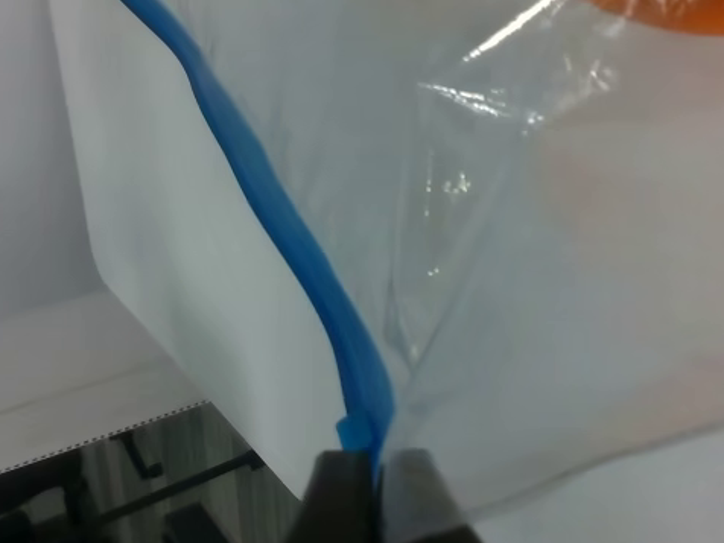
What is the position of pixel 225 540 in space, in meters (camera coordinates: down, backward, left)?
(0.159, -0.541, 0.081)

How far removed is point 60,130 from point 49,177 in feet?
0.169

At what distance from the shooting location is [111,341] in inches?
42.35

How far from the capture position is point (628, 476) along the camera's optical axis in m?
0.249

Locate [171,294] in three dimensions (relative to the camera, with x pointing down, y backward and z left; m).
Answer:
(0.015, -0.590, 0.124)

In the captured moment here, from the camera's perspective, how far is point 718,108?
20.7cm

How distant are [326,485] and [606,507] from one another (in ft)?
0.578

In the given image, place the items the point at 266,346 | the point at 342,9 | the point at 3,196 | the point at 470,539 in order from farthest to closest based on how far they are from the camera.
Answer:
the point at 3,196 > the point at 266,346 > the point at 342,9 > the point at 470,539

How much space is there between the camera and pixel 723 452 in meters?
0.221

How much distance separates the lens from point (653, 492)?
242 millimetres

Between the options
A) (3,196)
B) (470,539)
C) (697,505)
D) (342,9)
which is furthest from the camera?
(3,196)

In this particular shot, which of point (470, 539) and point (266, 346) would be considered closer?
point (470, 539)

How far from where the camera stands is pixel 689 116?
21.3 centimetres

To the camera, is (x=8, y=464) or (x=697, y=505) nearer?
(x=697, y=505)

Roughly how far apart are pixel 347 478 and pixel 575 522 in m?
0.184

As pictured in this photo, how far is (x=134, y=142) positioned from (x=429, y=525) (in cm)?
51.1

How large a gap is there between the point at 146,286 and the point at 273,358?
0.196 metres

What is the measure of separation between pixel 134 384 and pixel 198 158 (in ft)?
2.424

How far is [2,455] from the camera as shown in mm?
1103

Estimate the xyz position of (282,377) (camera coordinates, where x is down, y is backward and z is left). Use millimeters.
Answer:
(55, -468, 41)

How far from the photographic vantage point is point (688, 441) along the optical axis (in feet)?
0.753

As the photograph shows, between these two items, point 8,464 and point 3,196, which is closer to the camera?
point 3,196

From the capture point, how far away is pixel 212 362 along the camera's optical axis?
560 mm
